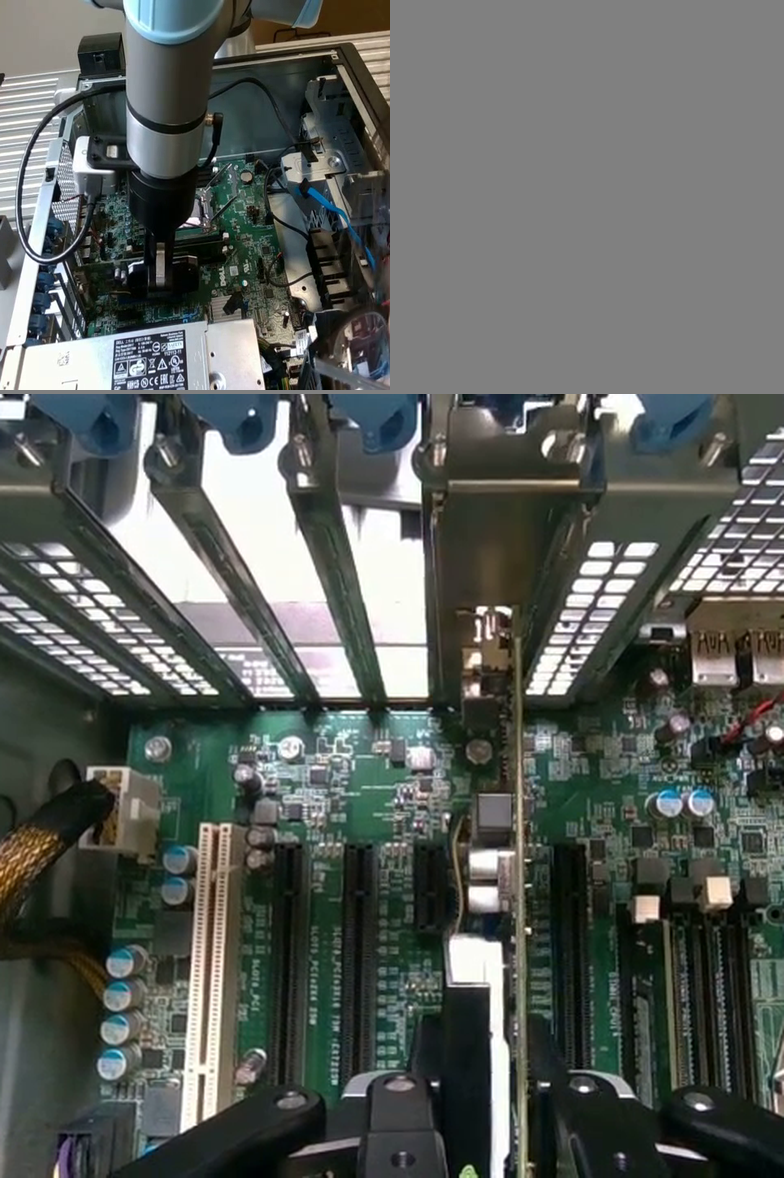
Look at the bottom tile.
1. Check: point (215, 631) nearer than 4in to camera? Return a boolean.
False
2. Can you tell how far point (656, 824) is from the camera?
19.1cm.
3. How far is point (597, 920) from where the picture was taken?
18.6cm.
